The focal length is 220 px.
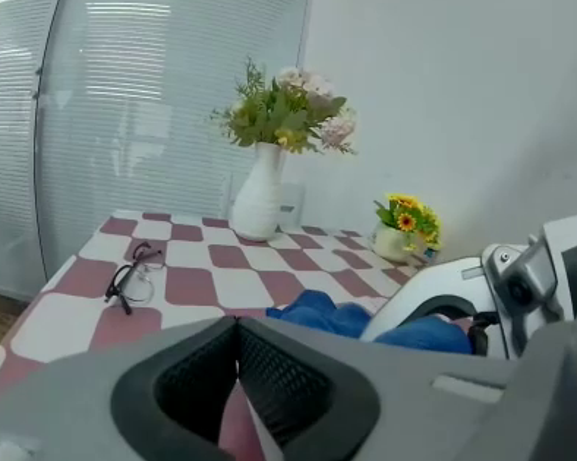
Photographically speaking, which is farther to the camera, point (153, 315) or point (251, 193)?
point (251, 193)

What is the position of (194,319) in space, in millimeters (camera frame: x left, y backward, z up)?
(95, -211, -97)

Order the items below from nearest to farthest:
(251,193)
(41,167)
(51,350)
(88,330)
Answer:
(51,350), (88,330), (251,193), (41,167)

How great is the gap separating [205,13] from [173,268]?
0.99 metres

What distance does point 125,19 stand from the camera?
0.48 meters

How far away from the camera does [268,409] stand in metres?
0.08

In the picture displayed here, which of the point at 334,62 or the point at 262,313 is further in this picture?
the point at 334,62

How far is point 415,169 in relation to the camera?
646 millimetres

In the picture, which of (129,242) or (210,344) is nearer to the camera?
(210,344)

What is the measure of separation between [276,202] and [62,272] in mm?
387

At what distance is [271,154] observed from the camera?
41.7cm

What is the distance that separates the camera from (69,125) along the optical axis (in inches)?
21.14

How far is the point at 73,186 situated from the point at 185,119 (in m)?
0.56

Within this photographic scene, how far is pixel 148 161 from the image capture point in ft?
2.41

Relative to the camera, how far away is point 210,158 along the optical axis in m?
0.84

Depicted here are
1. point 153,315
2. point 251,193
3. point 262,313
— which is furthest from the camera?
point 251,193

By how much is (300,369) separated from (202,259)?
0.971 ft

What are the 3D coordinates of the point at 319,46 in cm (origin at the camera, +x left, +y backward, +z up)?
(-18.2, -82.0, 81.5)

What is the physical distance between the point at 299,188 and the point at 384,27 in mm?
774

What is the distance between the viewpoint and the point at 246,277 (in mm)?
322

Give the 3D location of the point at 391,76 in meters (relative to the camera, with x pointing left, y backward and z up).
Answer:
(-0.399, -0.688, 0.537)

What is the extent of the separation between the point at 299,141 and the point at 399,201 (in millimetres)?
298

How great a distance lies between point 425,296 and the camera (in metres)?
0.14
